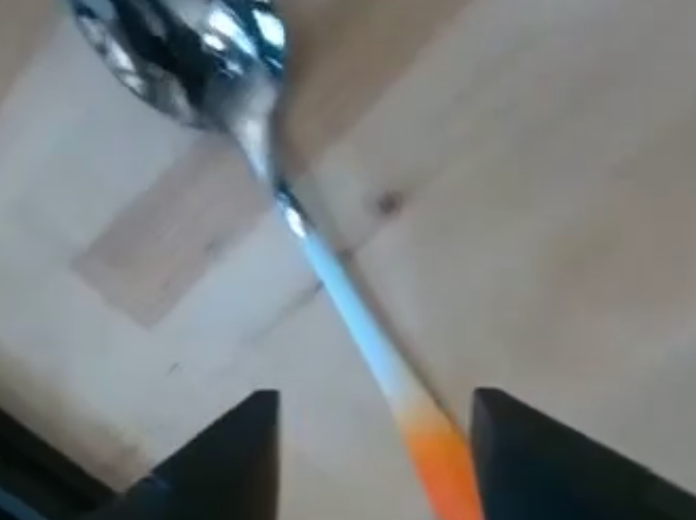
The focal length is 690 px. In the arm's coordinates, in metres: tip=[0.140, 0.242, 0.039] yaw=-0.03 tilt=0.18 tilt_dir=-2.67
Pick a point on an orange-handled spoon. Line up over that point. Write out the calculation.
Orange-handled spoon: pixel (360, 322)
Going straight down, the gripper lands at: (400, 303)
Gap right in the picture ≈ -0.009 m
Gap up in the picture ≈ -0.005 m
Picture right, in the arm's axes = (cos(yaw), sin(yaw)) = (cos(-0.03), sin(-0.03)) = (1.000, -0.030)
Picture up, in the arm's axes = (-sin(yaw), cos(yaw)) = (0.030, 1.000)
Move = gap right × picture right + gap up × picture up = -0.009 × (1.000, -0.030) + (-0.005) × (0.030, 1.000) = (-0.009, -0.005) m
New position = tip + move = (0.140, 0.242) + (-0.009, -0.005) = (0.131, 0.237) m
Length of the move = √((-0.009)² + (-0.005)²) = 0.010 m
Lined up to begin with (within 0.02 m)? 0.010 < 0.02, so yes
